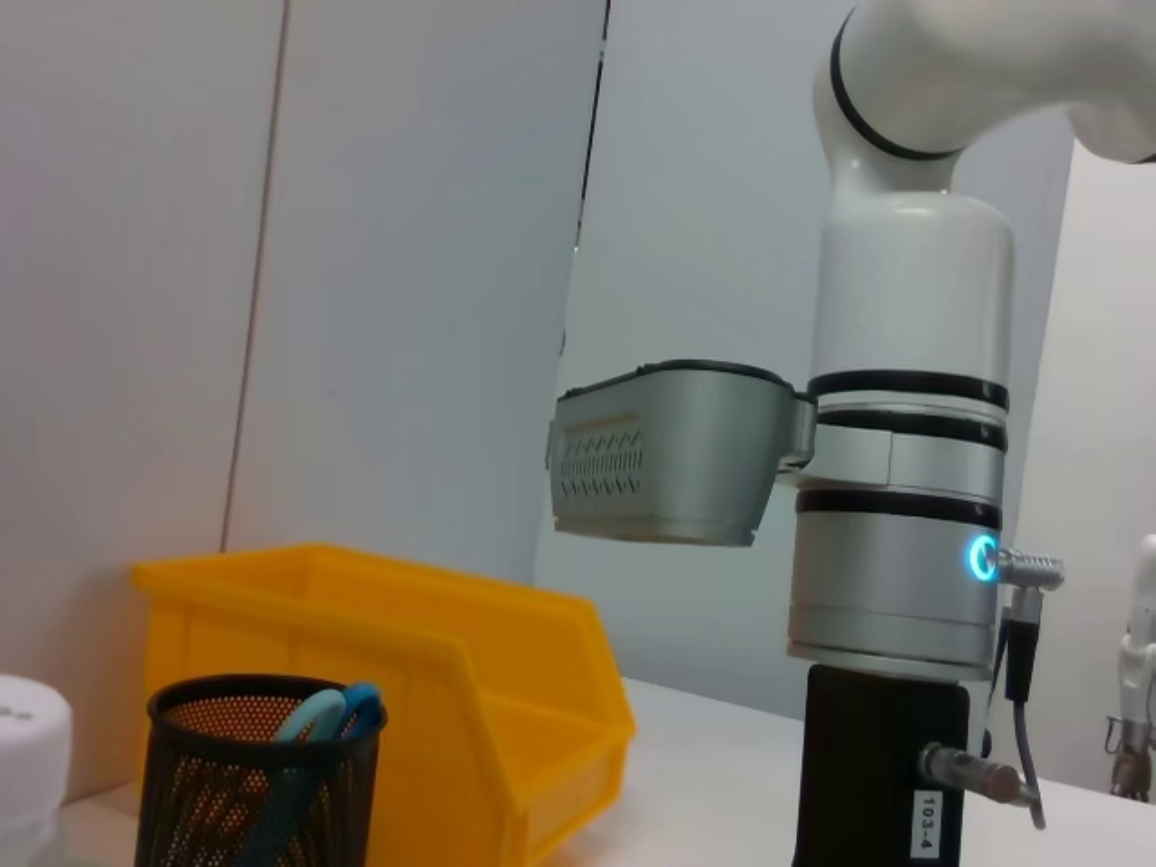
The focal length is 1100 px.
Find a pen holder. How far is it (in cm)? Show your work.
Location: (262, 779)
Endpoints: (143, 770), (374, 770)
Size in the image = 374 - 143 = 231 px
Actual size ~ 7.7 cm
Distance = focal length * actual size / size in the image = 1100 * 7.7 / 231 = 36.7 cm
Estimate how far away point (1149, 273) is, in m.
2.44
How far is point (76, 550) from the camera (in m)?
0.52
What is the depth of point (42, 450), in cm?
49.7
